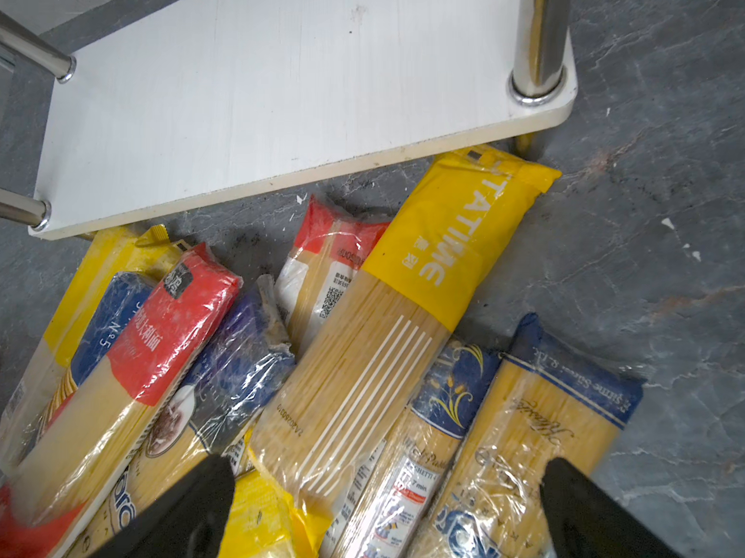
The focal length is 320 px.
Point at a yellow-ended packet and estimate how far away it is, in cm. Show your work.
Pixel: (395, 348)
Edge pixels: (283, 487), (503, 154)
Size in the image = √((503 − 283)² + (487 − 154)²) = 399 px
True size ≈ 24.5 cm
Distance = focal length × true size / size in the image = 320 × 24.5 / 399 = 19.6 cm
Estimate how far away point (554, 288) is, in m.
0.224
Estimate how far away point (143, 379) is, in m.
0.229
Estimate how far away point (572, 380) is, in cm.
18.5
